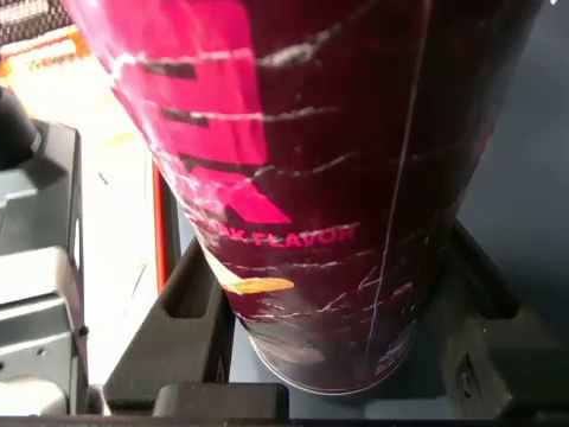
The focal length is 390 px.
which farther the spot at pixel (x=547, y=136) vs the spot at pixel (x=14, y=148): the spot at pixel (x=14, y=148)
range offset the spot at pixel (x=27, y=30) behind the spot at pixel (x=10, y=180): 18 cm
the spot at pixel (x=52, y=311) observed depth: 35 cm
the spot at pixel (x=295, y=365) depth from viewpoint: 11 cm
